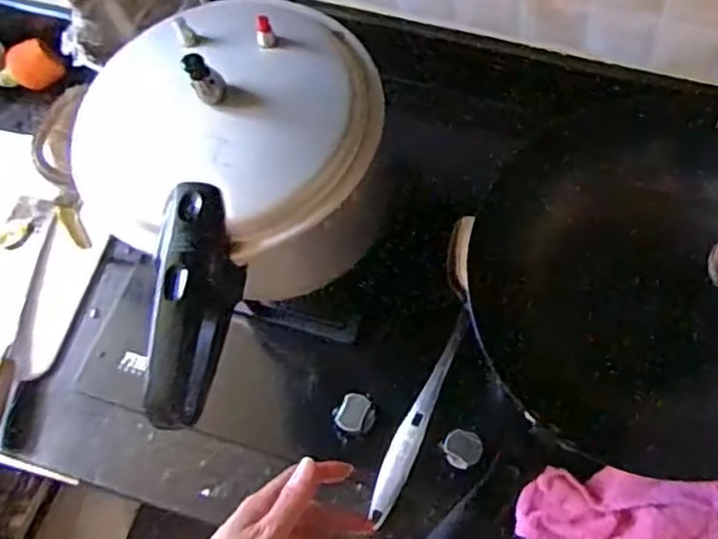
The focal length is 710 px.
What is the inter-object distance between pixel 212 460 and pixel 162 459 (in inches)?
2.17

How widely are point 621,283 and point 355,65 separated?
1.112 feet

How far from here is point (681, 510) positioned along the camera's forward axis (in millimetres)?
604

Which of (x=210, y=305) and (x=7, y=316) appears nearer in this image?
(x=210, y=305)

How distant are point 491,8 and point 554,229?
259mm

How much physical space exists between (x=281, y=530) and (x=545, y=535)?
0.292 metres

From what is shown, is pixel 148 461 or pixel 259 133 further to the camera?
pixel 148 461

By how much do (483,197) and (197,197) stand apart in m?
0.309

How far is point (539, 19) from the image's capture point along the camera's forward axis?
0.758 metres

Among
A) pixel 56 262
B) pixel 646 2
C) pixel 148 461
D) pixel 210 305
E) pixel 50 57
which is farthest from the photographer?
pixel 50 57

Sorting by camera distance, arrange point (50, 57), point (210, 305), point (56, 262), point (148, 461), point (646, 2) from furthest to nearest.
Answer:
1. point (50, 57)
2. point (56, 262)
3. point (148, 461)
4. point (646, 2)
5. point (210, 305)

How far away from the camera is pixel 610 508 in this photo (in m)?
0.636

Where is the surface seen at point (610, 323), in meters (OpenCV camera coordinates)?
(0.265, 0.057, 0.700)

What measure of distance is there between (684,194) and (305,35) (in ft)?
1.284

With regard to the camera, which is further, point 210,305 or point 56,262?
point 56,262

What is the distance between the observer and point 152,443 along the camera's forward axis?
82.7 centimetres

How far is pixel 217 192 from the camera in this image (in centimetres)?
60.7

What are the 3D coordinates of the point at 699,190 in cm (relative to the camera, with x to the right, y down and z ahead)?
(34.0, -7.9, 64.9)

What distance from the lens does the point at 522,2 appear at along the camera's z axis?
0.748m

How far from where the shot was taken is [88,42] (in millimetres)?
939

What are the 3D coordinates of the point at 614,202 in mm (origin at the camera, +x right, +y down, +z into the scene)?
(266, -69, 692)

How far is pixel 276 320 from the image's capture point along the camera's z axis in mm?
816

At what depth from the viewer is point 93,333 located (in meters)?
0.880
